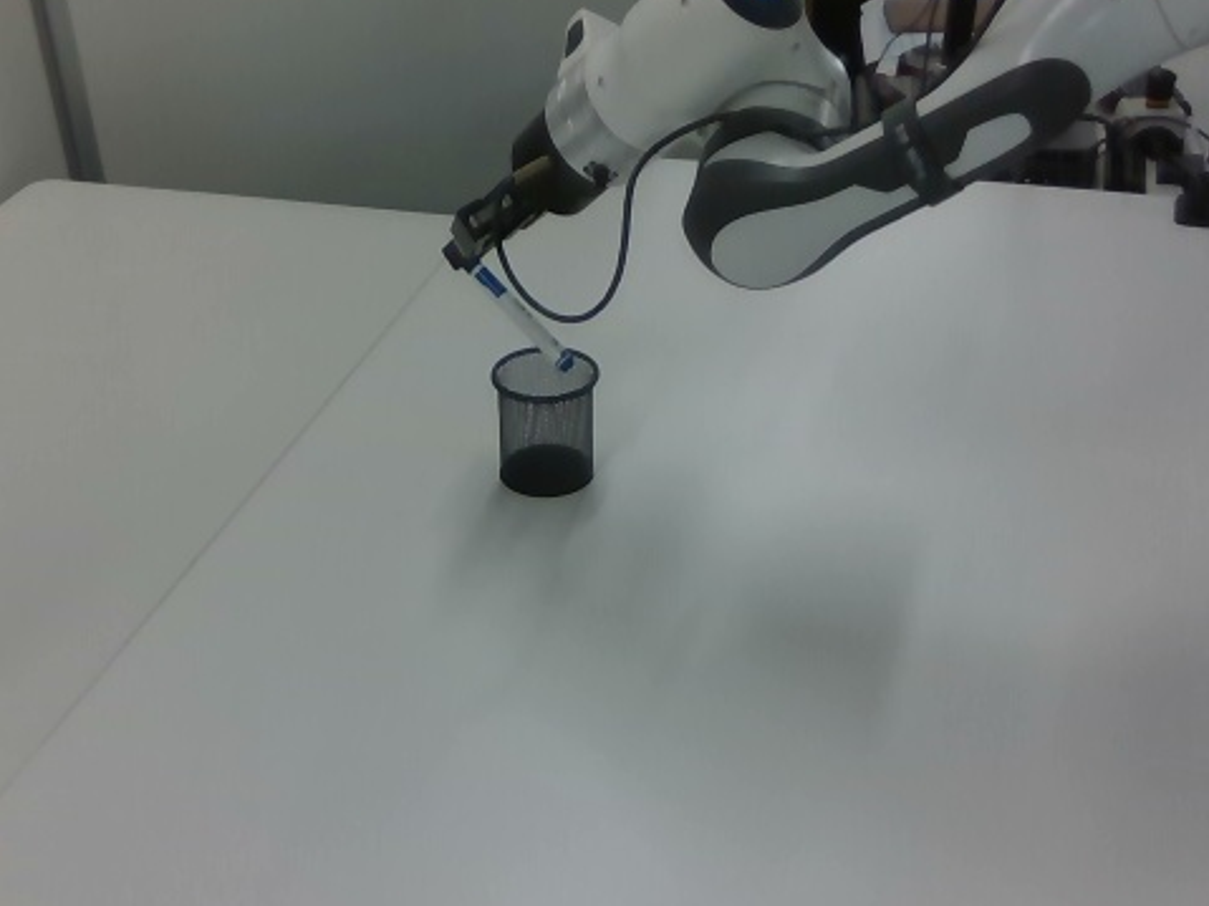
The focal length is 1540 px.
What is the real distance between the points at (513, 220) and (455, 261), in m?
0.076
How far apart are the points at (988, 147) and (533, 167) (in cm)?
32.8
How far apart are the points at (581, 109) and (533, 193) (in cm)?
8.7
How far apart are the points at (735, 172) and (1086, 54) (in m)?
0.214
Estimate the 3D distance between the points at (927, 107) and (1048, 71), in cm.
7.0
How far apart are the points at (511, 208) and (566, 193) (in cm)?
4.8
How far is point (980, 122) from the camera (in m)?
0.913
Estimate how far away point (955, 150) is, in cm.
92.9
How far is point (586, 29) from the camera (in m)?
1.101
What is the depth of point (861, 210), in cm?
97.3
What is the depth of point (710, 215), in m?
1.004
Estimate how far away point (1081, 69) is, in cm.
89.3
